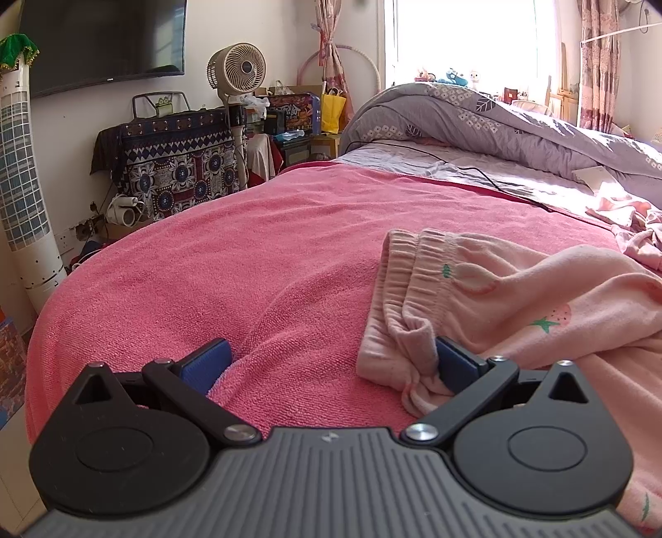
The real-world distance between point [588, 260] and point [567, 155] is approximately 96.5 cm.
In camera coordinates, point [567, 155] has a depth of 75.3 cm.
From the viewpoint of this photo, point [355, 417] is 11.6 cm away.
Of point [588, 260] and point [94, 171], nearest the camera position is point [588, 260].
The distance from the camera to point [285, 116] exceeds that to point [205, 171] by 44.9 cm.
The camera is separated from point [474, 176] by 60.1 cm.
